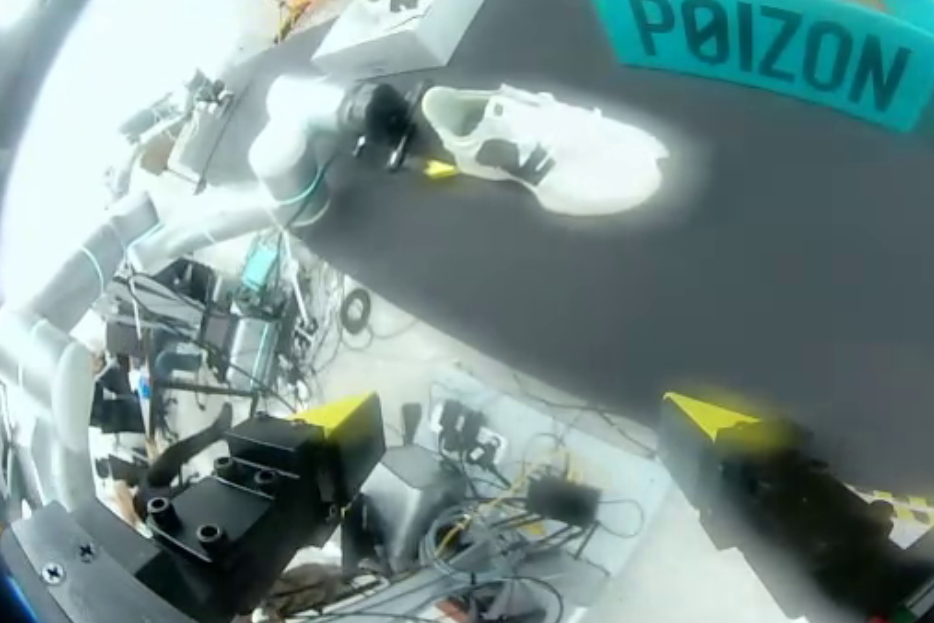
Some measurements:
1. Before I pick it up, is the shoe wider than 4.9 cm?
Yes
2. Which is nearer to the camera, would you say: the white box @ (373, 41) or the shoe?
The shoe
3. Measure the white box @ (373, 41) to the teal box @ (818, 47), straight line. Round it.
Around 68 cm
